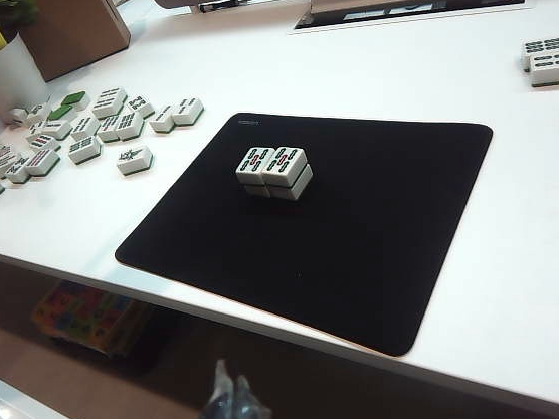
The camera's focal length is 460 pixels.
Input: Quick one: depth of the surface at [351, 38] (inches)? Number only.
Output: 29.4
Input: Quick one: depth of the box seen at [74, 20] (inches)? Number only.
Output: 39.3
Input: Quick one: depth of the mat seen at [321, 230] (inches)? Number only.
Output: 18.5
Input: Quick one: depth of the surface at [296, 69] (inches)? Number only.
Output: 29.0
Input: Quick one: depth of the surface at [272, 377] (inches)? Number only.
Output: 49.3
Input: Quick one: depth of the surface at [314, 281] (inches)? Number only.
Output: 16.8
